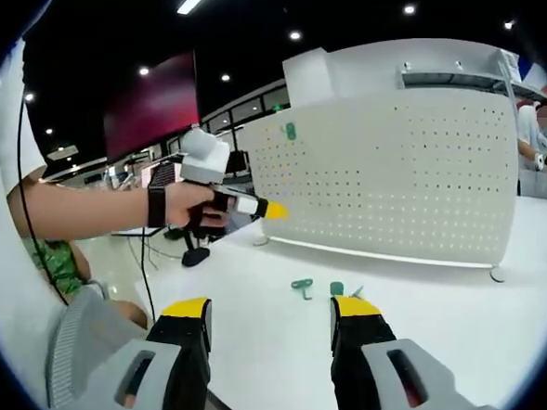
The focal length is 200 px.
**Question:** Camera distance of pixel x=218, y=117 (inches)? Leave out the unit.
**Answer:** 185.9

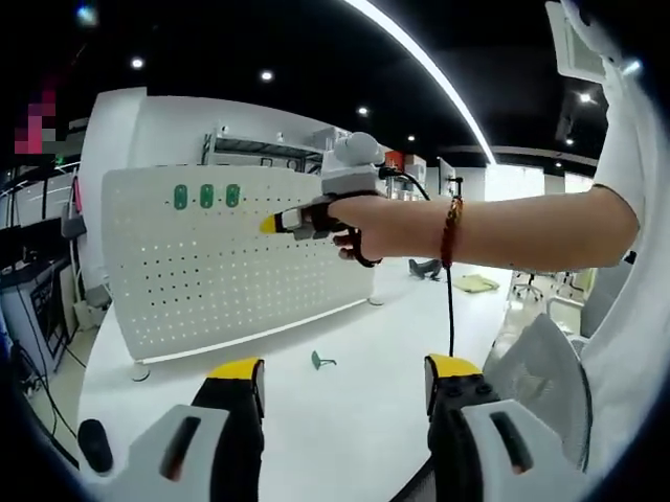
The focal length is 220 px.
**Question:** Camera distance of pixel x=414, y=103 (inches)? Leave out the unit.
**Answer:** 115.6

